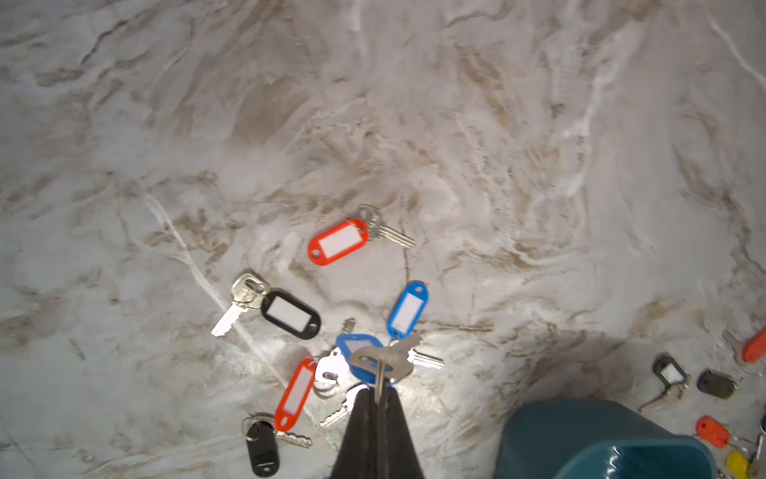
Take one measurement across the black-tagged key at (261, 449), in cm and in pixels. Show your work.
True span ≈ 2.3 cm
Endpoints: (248, 452), (277, 446)
Span in the image = √((277 − 248)² + (452 − 446)²) = 30 px
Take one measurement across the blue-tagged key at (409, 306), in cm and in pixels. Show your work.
True span ≈ 4.9 cm
Endpoints: (393, 338), (422, 282)
Span in the image = √((422 − 393)² + (338 − 282)²) = 63 px
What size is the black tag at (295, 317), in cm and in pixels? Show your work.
True span ≈ 4.7 cm
Endpoints: (264, 299), (318, 330)
Span in the image = √((318 − 264)² + (330 − 299)²) = 62 px
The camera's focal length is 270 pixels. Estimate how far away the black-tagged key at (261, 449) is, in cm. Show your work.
Depth = focal length × true span ÷ span in the image = 270 × 2.3 ÷ 30 = 20.7 cm
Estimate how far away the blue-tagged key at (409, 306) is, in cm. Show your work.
Depth = focal length × true span ÷ span in the image = 270 × 4.9 ÷ 63 = 21.0 cm
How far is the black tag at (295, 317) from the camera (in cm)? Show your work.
Depth = focal length × true span ÷ span in the image = 270 × 4.7 ÷ 62 = 20.5 cm
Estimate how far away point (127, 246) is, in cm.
18.5
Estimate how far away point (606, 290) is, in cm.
25.5
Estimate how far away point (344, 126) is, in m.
0.197
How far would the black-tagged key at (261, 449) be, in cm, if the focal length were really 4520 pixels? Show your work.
Depth = focal length × true span ÷ span in the image = 4520 × 2.3 ÷ 30 = 346.5 cm
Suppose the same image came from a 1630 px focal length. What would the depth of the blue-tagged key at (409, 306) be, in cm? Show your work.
Depth = focal length × true span ÷ span in the image = 1630 × 4.9 ÷ 63 = 126.8 cm
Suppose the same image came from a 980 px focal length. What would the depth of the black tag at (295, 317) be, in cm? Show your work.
Depth = focal length × true span ÷ span in the image = 980 × 4.7 ÷ 62 = 74.3 cm
